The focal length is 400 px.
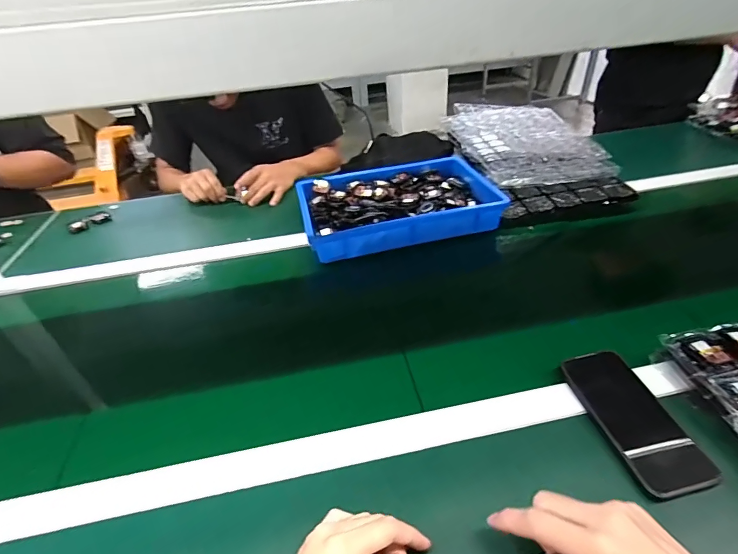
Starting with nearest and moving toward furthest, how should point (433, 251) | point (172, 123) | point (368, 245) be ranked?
point (368, 245)
point (433, 251)
point (172, 123)

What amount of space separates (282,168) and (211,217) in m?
0.208

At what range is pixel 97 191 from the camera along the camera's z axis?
7.787ft

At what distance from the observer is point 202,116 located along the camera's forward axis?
1060 mm

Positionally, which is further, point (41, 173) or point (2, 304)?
point (41, 173)

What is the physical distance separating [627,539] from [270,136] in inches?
42.42

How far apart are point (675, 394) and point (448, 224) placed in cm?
40.7

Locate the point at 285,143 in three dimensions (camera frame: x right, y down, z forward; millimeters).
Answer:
(-234, -372, 1101)

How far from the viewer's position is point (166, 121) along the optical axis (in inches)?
41.15

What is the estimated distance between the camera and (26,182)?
104.2cm

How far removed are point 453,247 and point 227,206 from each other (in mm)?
534

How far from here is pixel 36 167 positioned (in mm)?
1047

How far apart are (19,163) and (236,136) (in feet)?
1.772

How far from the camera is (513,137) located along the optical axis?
33.20 inches

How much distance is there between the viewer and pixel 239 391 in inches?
18.77

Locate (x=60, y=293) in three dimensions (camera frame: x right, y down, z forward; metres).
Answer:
(-0.621, 0.033, 0.796)

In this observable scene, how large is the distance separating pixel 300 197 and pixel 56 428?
1.685ft

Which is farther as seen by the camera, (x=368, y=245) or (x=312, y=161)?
(x=312, y=161)

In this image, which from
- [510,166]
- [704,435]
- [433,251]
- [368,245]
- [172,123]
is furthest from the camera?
[172,123]

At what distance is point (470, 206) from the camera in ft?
2.344

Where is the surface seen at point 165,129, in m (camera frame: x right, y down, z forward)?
(-0.544, -0.394, 1.055)

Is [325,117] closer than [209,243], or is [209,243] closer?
[209,243]

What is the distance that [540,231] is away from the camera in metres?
0.814
